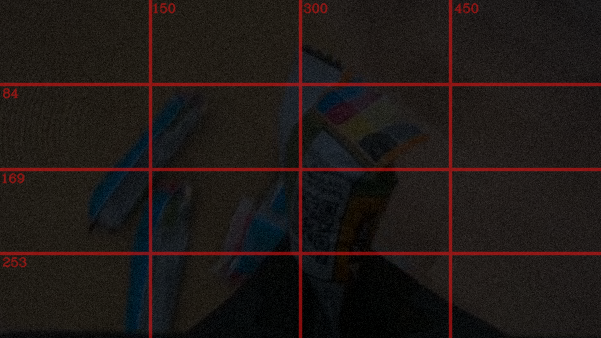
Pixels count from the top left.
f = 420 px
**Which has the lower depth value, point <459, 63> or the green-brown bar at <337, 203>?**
The green-brown bar at <337, 203>

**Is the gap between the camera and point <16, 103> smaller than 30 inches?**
Yep

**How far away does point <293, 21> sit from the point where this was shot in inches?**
Roughly 13.9 inches

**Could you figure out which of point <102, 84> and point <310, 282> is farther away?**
Point <102, 84>

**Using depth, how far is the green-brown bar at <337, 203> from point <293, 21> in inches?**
Roughly 12.1 inches

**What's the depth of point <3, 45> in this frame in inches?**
Roughly 14.2 inches

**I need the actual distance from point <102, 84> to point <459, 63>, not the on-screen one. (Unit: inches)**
Roughly 11.7 inches

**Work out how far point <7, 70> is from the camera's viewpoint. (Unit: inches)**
Roughly 14.1 inches

